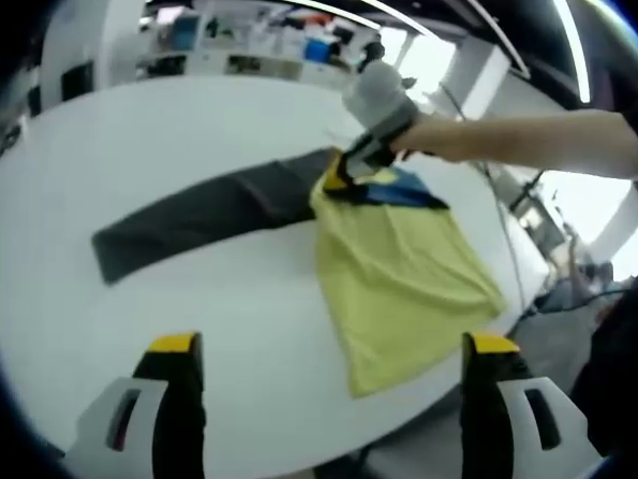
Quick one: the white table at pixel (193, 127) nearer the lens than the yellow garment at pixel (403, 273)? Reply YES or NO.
NO
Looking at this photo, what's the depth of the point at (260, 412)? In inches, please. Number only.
6.0
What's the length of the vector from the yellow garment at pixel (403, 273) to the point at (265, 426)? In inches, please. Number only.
10.1
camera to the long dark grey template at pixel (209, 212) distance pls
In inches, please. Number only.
10.8
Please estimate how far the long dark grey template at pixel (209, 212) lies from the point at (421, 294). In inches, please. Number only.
12.0
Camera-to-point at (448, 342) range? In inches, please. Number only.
9.8
